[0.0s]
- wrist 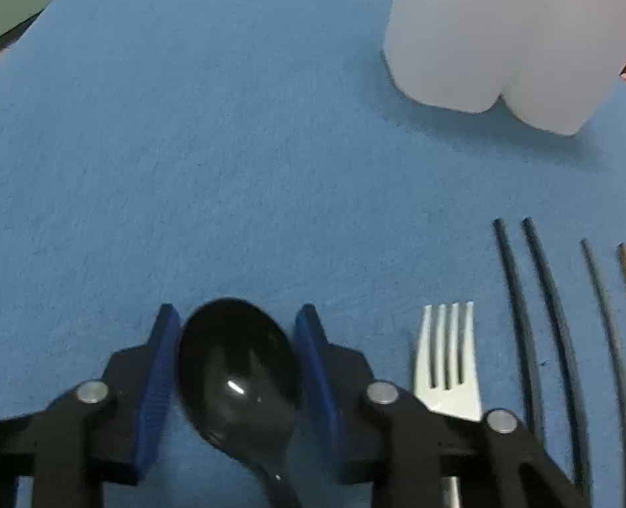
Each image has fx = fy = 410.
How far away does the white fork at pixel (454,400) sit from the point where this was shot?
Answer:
It's 0.116m away.
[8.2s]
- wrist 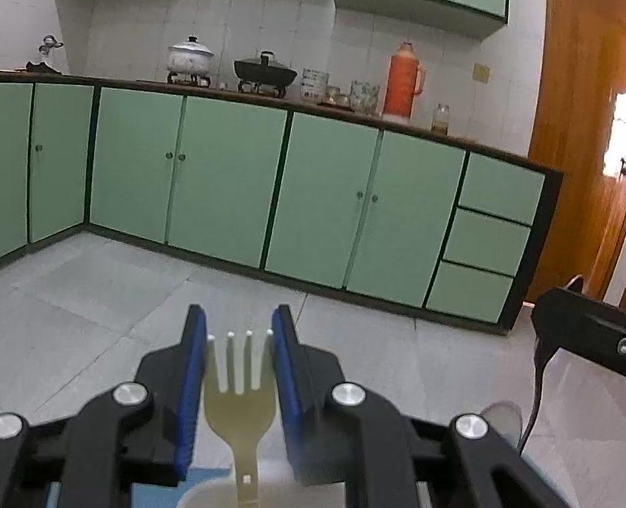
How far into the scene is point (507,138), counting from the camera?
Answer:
Roughly 1.988m from the viewpoint.
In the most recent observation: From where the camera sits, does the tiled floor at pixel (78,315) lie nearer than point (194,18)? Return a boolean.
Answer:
True
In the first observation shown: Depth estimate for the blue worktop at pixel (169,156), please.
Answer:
I'd say 0.157m.
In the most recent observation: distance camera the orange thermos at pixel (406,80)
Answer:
Somewhere near 1.533m.
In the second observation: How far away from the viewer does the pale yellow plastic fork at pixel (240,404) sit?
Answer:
It's about 0.117m away.
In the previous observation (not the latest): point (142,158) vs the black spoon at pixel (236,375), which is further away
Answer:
Point (142,158) is farther.
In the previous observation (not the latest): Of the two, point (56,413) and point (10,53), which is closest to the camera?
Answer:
Point (56,413).
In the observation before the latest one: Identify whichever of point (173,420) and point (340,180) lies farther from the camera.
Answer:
My answer is point (340,180).
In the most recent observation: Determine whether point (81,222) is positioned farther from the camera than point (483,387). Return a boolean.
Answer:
True
